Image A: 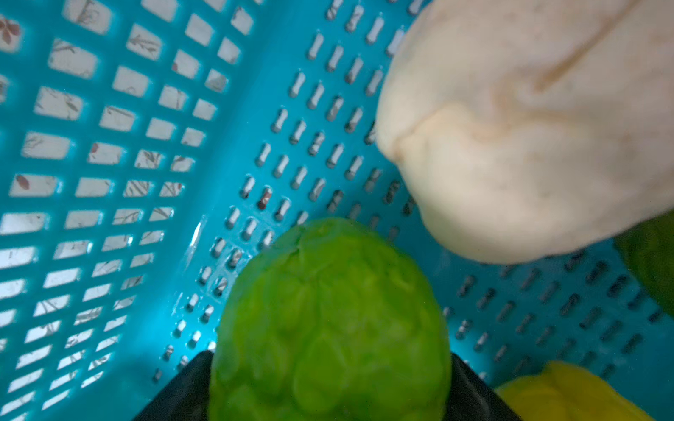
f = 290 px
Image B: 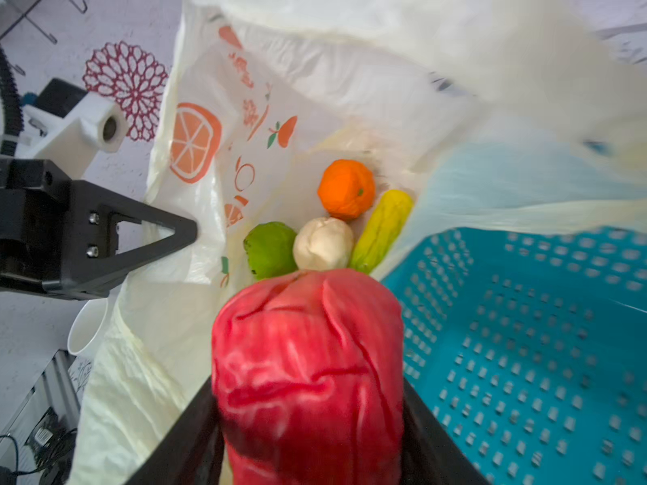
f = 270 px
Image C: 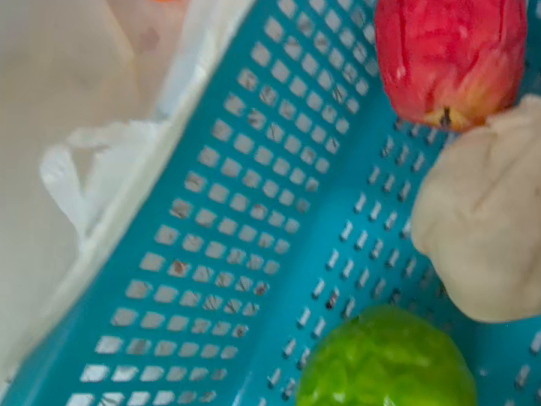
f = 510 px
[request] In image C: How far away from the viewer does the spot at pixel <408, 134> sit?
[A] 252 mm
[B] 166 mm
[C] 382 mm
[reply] A
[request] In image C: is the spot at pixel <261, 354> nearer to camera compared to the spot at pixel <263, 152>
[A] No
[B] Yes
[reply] A
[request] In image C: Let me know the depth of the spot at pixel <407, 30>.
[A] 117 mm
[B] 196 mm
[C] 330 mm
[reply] B
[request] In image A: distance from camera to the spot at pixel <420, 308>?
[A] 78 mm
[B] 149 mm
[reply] A
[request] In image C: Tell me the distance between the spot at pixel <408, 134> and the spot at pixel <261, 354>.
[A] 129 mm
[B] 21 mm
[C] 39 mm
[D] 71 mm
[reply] A
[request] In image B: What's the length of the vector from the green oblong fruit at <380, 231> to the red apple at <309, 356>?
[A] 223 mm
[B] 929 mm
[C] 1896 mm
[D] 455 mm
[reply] A
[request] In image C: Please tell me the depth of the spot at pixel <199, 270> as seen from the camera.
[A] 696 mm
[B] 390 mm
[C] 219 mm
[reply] C
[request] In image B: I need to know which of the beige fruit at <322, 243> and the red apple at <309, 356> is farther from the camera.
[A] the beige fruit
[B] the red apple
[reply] A
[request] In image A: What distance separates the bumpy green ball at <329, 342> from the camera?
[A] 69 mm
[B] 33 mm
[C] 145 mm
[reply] A
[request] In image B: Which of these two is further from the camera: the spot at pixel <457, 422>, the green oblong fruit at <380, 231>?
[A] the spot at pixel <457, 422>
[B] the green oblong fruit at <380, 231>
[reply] B
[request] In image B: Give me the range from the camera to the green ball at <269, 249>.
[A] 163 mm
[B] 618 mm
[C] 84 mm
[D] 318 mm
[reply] D
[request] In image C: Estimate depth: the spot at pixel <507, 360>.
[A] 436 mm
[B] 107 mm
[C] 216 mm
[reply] C
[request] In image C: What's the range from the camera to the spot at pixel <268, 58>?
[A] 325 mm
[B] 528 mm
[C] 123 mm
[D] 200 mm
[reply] D
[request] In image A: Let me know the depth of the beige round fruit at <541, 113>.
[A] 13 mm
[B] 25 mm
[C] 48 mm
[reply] C
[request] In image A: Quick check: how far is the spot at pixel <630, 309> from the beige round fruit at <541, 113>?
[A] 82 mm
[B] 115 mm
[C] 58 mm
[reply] B
